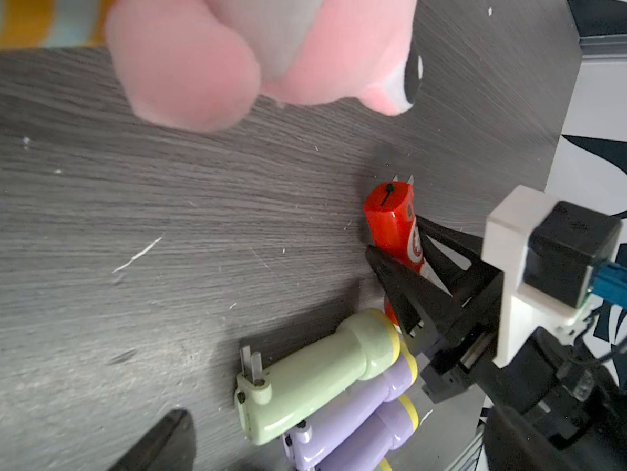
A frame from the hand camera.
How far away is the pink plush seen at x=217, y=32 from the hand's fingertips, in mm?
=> Roughly 100mm.
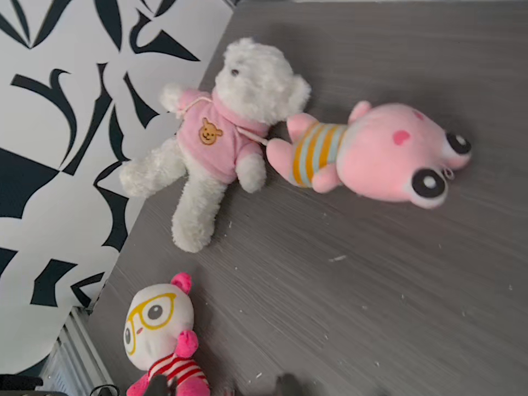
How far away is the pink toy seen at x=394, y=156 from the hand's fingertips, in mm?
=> Roughly 314mm.
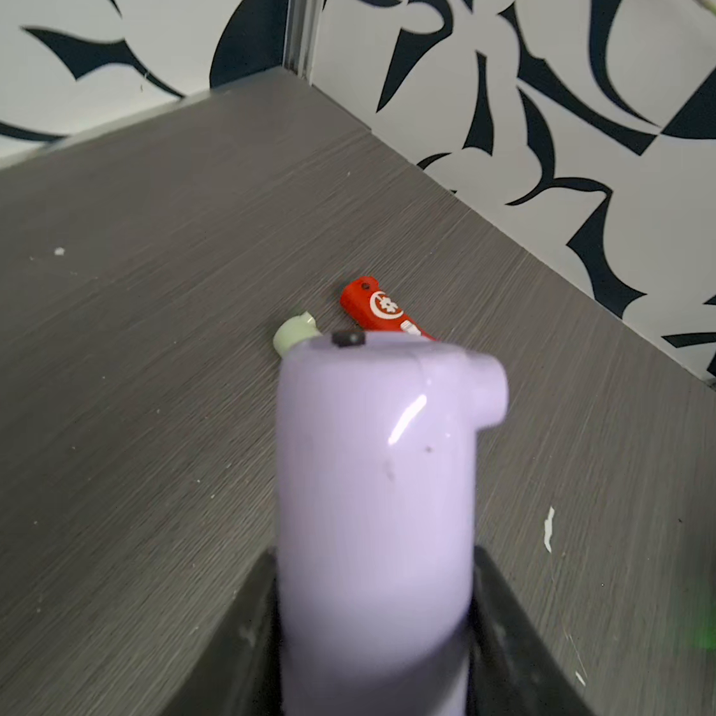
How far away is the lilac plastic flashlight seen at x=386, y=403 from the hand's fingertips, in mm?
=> Roughly 53mm.
